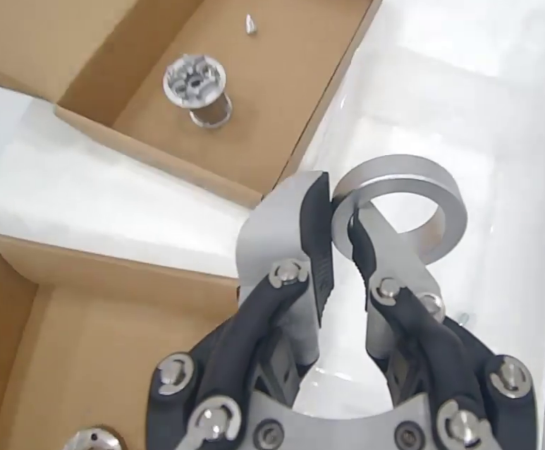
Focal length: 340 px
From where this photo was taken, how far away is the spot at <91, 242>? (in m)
0.364

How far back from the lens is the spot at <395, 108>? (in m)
0.361

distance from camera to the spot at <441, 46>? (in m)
0.370

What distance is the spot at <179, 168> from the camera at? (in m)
0.306

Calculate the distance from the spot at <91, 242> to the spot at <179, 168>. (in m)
0.133

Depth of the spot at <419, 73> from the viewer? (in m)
0.366

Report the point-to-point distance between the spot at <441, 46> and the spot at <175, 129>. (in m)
0.328

